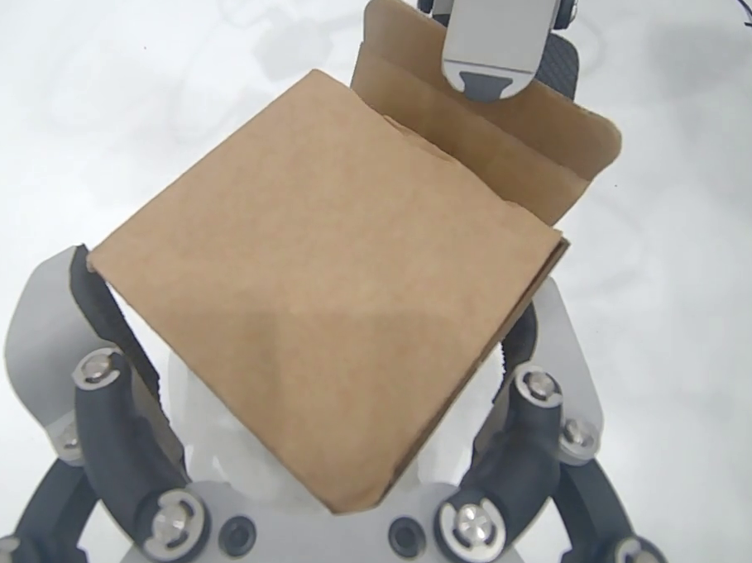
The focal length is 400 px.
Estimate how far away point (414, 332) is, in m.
0.084
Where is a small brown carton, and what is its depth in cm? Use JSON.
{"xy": [335, 279], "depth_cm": 8.8}
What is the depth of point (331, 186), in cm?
9.9
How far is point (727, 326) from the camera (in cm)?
16.4
